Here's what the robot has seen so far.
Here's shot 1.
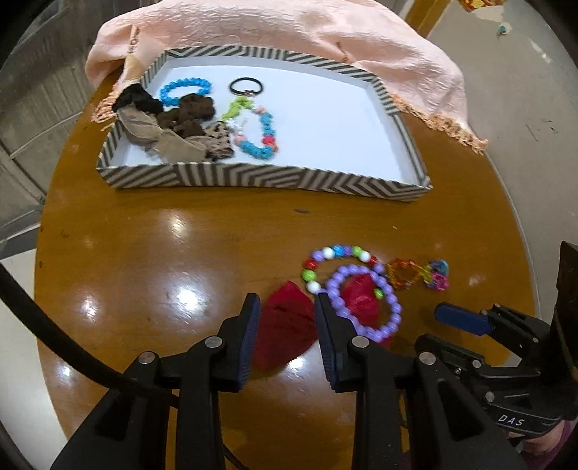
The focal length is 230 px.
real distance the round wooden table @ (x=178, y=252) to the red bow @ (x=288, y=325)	0.102 m.
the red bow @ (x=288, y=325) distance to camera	0.148 m.
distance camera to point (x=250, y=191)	0.196 m.
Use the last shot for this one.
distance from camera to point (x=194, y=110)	0.186 m.
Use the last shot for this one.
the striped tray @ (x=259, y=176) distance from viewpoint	0.179 m.
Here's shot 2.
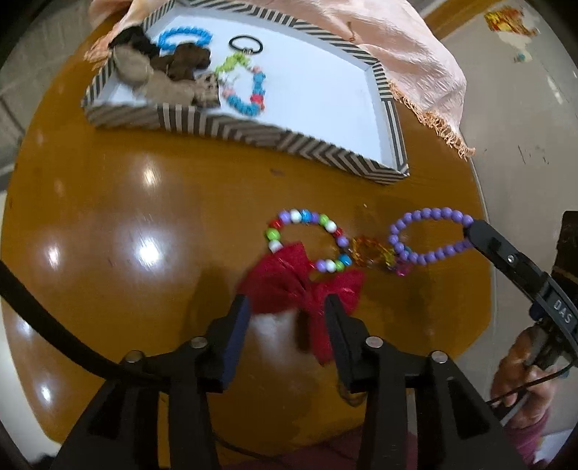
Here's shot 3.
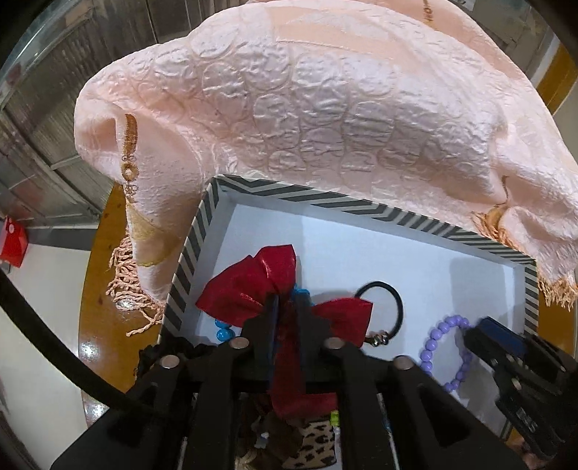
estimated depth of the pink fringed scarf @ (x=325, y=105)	0.105 m.
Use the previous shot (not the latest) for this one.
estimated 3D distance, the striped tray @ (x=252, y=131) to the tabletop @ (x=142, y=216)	0.108 m.
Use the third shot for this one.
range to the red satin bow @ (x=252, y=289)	0.125 m.
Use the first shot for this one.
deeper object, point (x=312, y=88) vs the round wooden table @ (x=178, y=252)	Point (x=312, y=88).
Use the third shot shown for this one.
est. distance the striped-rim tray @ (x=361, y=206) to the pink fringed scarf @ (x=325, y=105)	0.068 m.
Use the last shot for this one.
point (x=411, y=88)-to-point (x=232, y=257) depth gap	0.065 m.
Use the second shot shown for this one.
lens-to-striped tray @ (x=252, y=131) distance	0.165 m.
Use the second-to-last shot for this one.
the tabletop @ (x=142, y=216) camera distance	0.143 m.
